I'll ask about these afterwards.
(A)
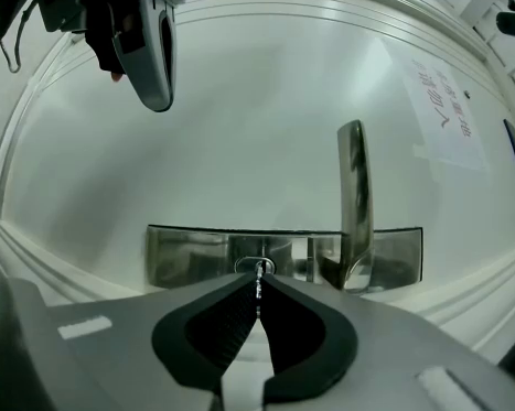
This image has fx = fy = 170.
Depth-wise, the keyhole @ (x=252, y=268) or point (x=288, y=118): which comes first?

The keyhole @ (x=252, y=268)

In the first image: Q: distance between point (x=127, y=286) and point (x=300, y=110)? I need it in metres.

0.316 meters

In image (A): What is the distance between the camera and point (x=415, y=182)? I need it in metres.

0.166 meters

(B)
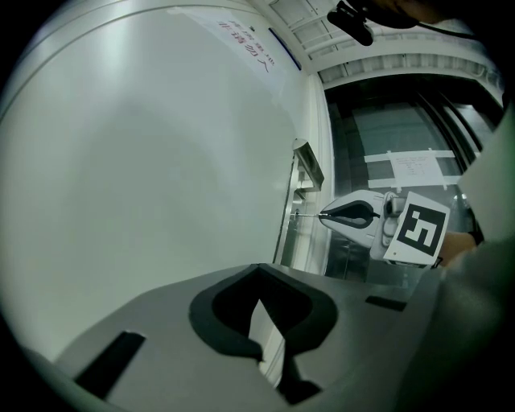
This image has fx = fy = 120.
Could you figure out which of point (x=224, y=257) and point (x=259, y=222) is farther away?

Point (x=259, y=222)

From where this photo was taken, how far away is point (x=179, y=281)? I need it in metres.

0.098 meters

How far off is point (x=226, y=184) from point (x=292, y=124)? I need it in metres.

0.269 meters

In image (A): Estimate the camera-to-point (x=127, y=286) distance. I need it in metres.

0.174 meters

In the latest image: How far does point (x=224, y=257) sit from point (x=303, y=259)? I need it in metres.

0.197 meters

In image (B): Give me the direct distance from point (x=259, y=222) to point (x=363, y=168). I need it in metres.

0.792 meters

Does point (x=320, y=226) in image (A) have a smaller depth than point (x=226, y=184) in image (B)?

No

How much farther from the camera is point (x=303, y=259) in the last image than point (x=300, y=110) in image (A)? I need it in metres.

0.071 meters

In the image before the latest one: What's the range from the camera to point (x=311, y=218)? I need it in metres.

0.172 meters

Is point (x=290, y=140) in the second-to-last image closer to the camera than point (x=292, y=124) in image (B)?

Yes

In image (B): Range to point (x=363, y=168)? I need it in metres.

0.580 meters

